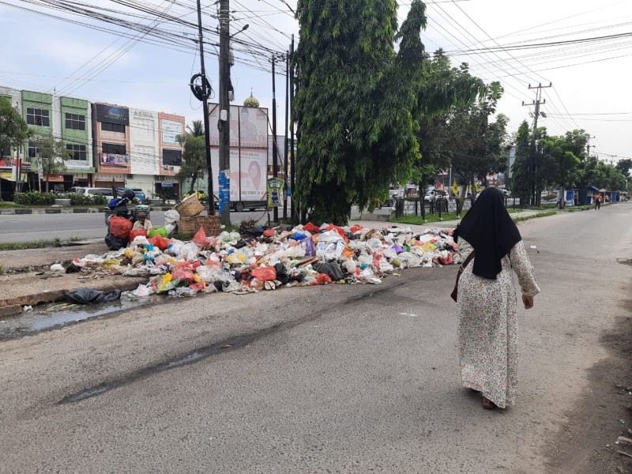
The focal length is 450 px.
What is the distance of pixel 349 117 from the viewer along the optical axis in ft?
38.8

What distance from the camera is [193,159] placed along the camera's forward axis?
39406mm

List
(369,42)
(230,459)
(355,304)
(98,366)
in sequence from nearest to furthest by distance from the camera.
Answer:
(230,459), (98,366), (355,304), (369,42)

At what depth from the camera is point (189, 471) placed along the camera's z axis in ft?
8.30

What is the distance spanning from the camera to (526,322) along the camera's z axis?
18.6ft

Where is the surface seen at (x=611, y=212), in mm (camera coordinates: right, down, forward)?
(25168, -2050, 38594)

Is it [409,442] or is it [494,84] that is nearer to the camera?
[409,442]

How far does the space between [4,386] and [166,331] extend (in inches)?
68.9

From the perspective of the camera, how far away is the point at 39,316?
235 inches

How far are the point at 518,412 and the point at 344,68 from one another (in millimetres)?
10497

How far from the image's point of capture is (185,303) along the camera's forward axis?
6586mm

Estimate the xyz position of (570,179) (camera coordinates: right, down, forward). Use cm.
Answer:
(2443, -549, 4350)

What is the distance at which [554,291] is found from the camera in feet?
25.1

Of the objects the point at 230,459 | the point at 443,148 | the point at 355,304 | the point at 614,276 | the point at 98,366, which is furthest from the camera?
the point at 443,148

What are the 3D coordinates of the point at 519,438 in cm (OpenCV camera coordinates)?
(134, 133, 298)

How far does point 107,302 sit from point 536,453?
5.99 metres

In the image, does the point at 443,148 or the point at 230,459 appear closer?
the point at 230,459

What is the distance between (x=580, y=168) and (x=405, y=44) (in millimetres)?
44822

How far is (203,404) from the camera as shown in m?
3.34

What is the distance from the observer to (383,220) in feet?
76.9

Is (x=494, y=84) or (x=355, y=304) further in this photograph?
(x=494, y=84)

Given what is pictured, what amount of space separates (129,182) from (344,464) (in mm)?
47039

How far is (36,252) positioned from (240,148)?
660 centimetres
